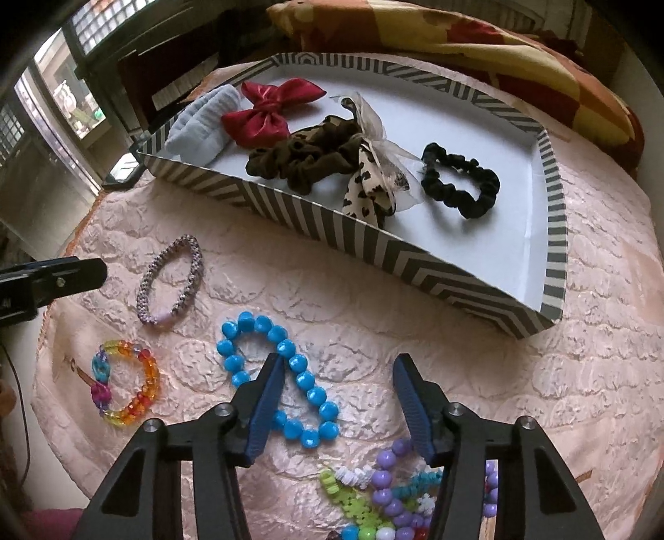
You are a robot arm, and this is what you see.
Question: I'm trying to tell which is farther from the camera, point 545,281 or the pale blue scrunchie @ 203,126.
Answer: The pale blue scrunchie @ 203,126.

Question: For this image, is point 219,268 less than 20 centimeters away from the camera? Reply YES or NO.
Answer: YES.

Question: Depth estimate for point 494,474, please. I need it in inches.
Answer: 3.4 inches.

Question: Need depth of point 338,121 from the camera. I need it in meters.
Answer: 0.173 meters.

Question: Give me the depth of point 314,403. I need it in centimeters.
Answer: 10.9 centimeters.

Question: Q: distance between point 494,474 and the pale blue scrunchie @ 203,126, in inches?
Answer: 11.7 inches.

